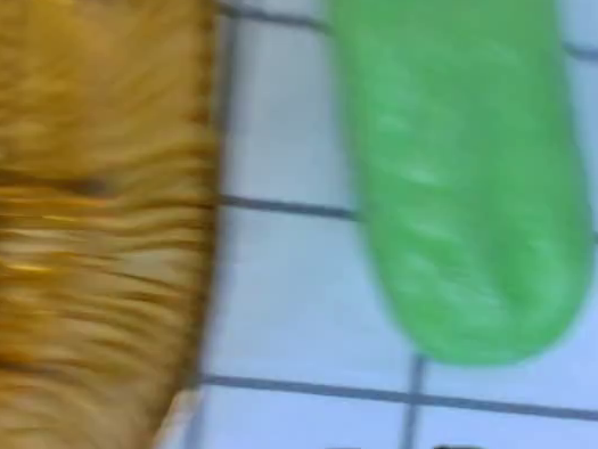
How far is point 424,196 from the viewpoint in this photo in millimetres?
197

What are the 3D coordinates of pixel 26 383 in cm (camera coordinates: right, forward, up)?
(-5.8, 22.4, -3.4)

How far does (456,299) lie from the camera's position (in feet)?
0.655

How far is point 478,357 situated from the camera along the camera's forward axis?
0.206 meters

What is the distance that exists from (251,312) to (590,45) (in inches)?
3.63

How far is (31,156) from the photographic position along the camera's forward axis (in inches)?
8.67

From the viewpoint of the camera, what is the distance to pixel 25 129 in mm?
220

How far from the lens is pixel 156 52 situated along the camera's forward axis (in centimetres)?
21.5

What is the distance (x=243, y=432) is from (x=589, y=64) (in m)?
0.109

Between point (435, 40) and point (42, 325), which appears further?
point (42, 325)

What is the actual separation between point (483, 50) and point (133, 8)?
0.072m

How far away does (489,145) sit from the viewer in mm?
196

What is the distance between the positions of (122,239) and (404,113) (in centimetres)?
6.6

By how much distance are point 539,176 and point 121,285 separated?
9.0 cm

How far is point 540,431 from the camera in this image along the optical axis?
22.5cm

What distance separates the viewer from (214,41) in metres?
0.218

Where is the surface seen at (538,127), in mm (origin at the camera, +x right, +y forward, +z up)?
(46, 196, 19)

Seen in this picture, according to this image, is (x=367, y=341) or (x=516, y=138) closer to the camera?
(x=516, y=138)

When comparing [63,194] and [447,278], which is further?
[63,194]

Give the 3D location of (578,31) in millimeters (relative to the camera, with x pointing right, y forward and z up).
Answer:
(59, 217, 41)
